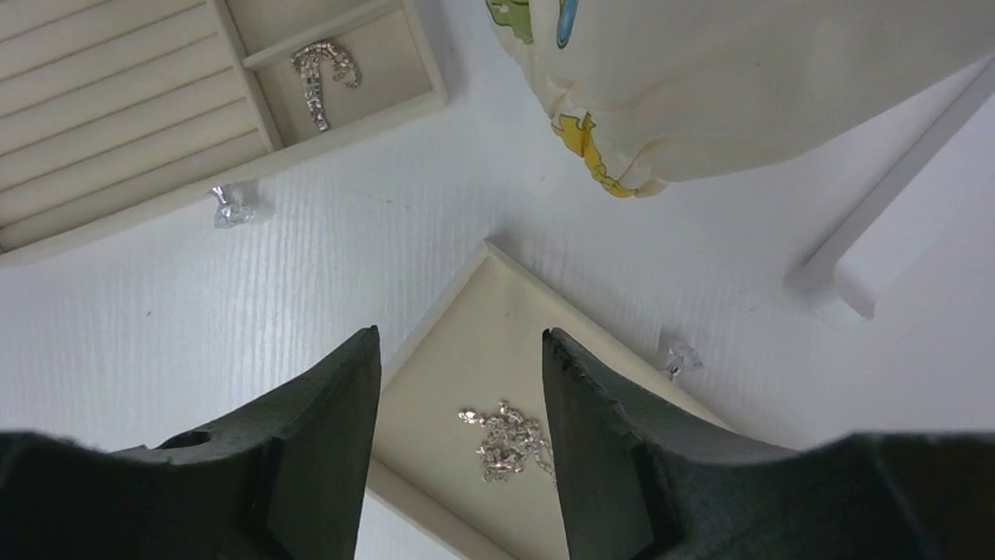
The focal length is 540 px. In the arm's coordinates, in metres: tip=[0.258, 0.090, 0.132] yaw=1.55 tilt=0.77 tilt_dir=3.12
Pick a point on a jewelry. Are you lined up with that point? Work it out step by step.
Jewelry: pixel (513, 443)
Going straight down, the gripper lands at: (462, 285)
Offset right in the image ≈ 0.026 m
Offset up in the image ≈ -0.084 m
Image right, in the arm's axes = (cos(yaw), sin(yaw)) = (cos(1.55), sin(1.55)) = (0.021, 1.000)
Image up, in the arm's axes = (-sin(yaw), cos(yaw)) = (-1.000, 0.021)
Move = offset right * image right + offset up * image up = 0.026 * (0.021, 1.000) + (-0.084) * (-1.000, 0.021) = (0.085, 0.024) m
Target = tip + move = (0.258, 0.090) + (0.085, 0.024) = (0.343, 0.114) m
Distance to move = sqrt(0.085^2 + 0.024^2) = 0.088 m
Lined up (within 0.02 m)? 0.088 >= 0.02, so no
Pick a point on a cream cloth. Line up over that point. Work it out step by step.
Cream cloth: pixel (699, 76)
Going straight down, the gripper lands at: (462, 285)
Offset right in the image ≈ 0.041 m
Offset up in the image ≈ 0.057 m
Image right, in the arm's axes = (cos(yaw), sin(yaw)) = (cos(1.55), sin(1.55)) = (0.021, 1.000)
Image up, in the arm's axes = (-sin(yaw), cos(yaw)) = (-1.000, 0.021)
Move = offset right * image right + offset up * image up = 0.041 * (0.021, 1.000) + 0.057 * (-1.000, 0.021) = (-0.056, 0.042) m
Target = tip + move = (0.258, 0.090) + (-0.056, 0.042) = (0.202, 0.132) m
Distance to move = sqrt((-0.056)^2 + 0.042^2) = 0.070 m
Lined up to begin with (within 0.02 m)? 0.070 >= 0.02, so no
